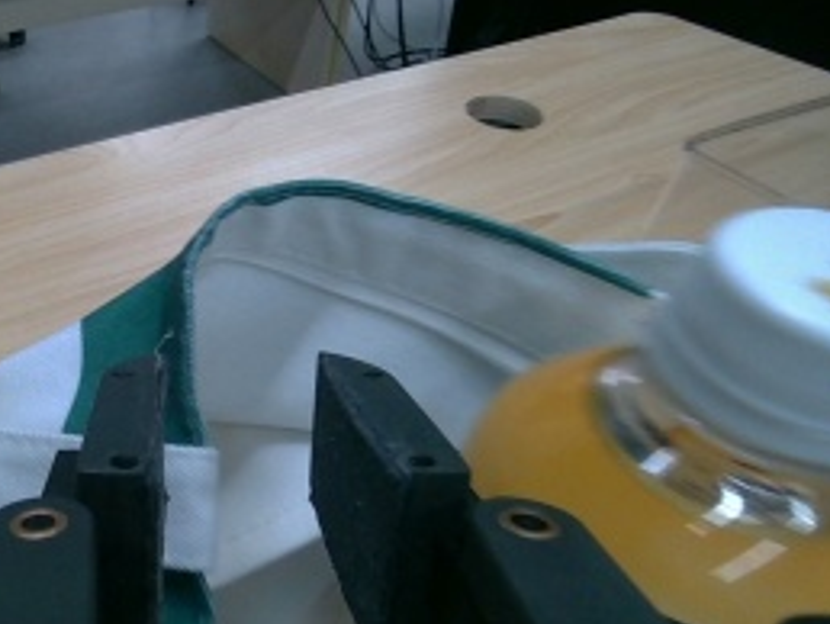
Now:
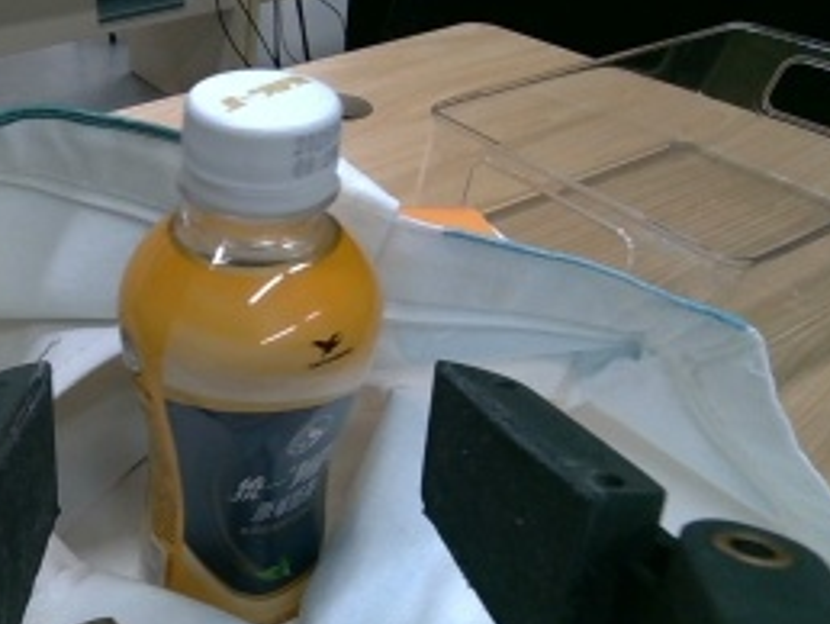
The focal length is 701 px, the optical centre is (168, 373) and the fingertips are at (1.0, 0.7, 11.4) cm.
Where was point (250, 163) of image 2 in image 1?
[828, 397]
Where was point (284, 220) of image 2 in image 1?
[809, 473]
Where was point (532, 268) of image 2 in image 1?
out of view
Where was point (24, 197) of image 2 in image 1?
[259, 280]
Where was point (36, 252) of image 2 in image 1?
[268, 348]
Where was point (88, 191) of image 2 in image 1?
[354, 284]
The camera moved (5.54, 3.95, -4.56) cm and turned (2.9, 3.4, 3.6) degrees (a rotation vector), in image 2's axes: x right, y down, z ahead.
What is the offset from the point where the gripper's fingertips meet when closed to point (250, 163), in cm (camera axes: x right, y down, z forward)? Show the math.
In image 1: (828, 397)
Lens distortion: small
With the camera's turn undone = (828, 397) rotated by (-2.9, -3.4, -3.6) degrees = (756, 392)
Disparity in x = 756 − 250 = 506 px
Pixels from centre = 756 − 168 = 588 px
Depth = (focal length × move right − pixels from centre × move ahead) / disparity = (701 × 5.54 − 588 × (-4.56)) / 506 = (3883.54 − (-2681.28)) / 506 = 6564.82 / 506 = 13.0 cm
Right of the camera = (x − centre x) × depth / focal length = (250 − 168) × 13.0 / 701 = 1.5 cm
Down from the camera = (y − centre y) × depth / focal length = (163 − 373) × 13.0 / 701 = -3.9 cm
Offset = (right, down, depth) − fingertips = (1.5, -3.9, 13.0) − (1.0, 0.7, 11.4) = (0.5, -4.6, 1.6) cm
Between the fingers? no
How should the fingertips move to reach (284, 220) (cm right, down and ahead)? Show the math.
In image 1: (809, 473)
Lens distortion: small
With the camera's turn undone = (809, 473) rotated by (-2.9, -3.4, -3.6) degrees = (746, 466)
Disparity in x = 746 − 284 = 462 px
Pixels from centre = 746 − 168 = 578 px
Depth = (focal length × move right − pixels from centre × move ahead) / disparity = (701 × 5.54 − 578 × (-4.56)) / 462 = (3883.54 − (-2635.68)) / 462 = 6519.22 / 462 = 14.1 cm
Right of the camera = (x − centre x) × depth / focal length = (284 − 168) × 14.1 / 701 = 2.3 cm
Down from the camera = (y − centre y) × depth / focal length = (220 − 373) × 14.1 / 701 = -3.1 cm
Offset = (right, down, depth) − fingertips = (2.3, -3.1, 14.1) − (1.0, 0.7, 11.4) = (1.3, -3.8, 2.7) cm
Between the fingers? no
